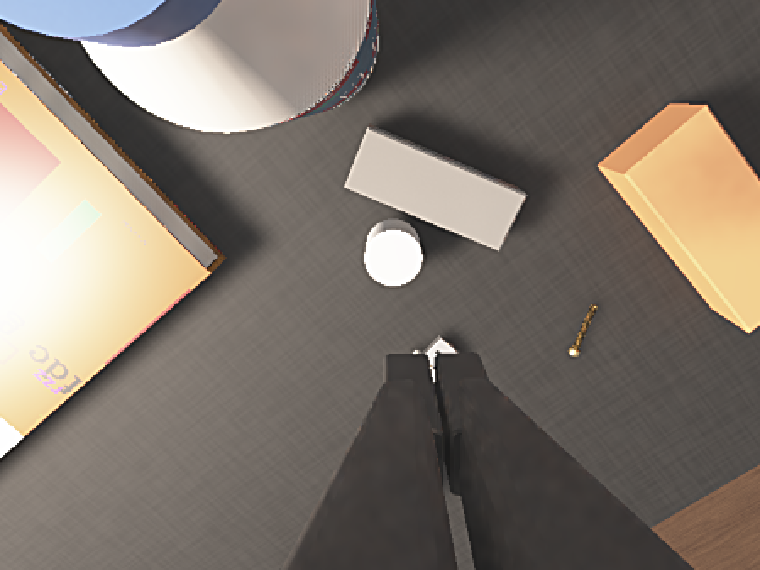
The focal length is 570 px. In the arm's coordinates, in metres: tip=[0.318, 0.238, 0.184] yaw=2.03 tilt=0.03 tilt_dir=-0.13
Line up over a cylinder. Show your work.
Cylinder: pixel (393, 252)
Spot straight below the gripper: (414, 265)
Gap right in the picture ≈ -0.008 m
Gap up in the picture ≈ 0.005 m
Picture right, in the arm's axes = (cos(yaw), sin(yaw)) = (cos(2.03), sin(2.03)) = (-0.443, 0.896)
Picture up, in the arm's axes = (-sin(yaw), cos(yaw)) = (-0.896, -0.443)
Move = gap right * picture right + gap up * picture up = -0.008 * (-0.443, 0.896) + 0.005 * (-0.896, -0.443) = (-0.001, -0.009) m
New position = tip + move = (0.318, 0.238) + (-0.001, -0.009) = (0.317, 0.229) m
Distance to move = sqrt((-0.001)^2 + (-0.009)^2) = 0.009 m
Lined up already (within 0.02 m)? 0.009 < 0.02, so yes
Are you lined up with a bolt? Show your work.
Bolt: pixel (583, 332)
Spot straight below the gripper: (414, 265)
Gap right in the picture ≈ 0.071 m
Gap up in the picture ≈ -0.036 m
Picture right, in the arm's axes = (cos(yaw), sin(yaw)) = (cos(2.03), sin(2.03)) = (-0.443, 0.896)
Picture up, in the arm's axes = (-sin(yaw), cos(yaw)) = (-0.896, -0.443)
Move = gap right * picture right + gap up * picture up = 0.071 * (-0.443, 0.896) + (-0.036) * (-0.896, -0.443) = (0.001, 0.080) m
New position = tip + move = (0.318, 0.238) + (0.001, 0.080) = (0.319, 0.318) m
Distance to move = sqrt(0.001^2 + 0.080^2) = 0.080 m
Lined up (within 0.02 m)? 0.080 >= 0.02, so no
